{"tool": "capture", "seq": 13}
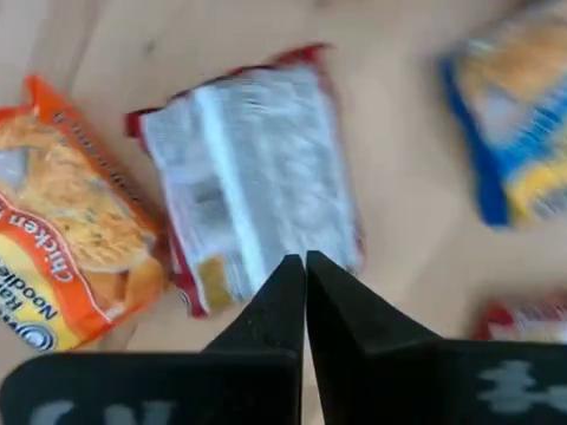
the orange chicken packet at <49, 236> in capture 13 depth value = 19.6cm.
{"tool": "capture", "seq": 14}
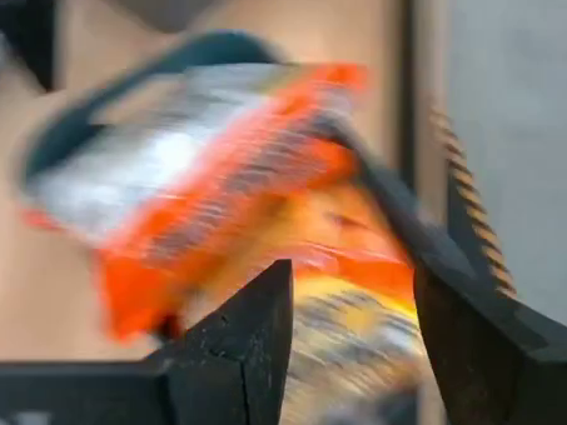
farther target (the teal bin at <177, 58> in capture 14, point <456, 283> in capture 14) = The teal bin at <177, 58> in capture 14.
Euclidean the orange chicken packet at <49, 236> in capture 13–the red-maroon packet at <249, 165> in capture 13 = 11.6cm.
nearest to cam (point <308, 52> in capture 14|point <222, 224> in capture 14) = Point <222, 224> in capture 14.
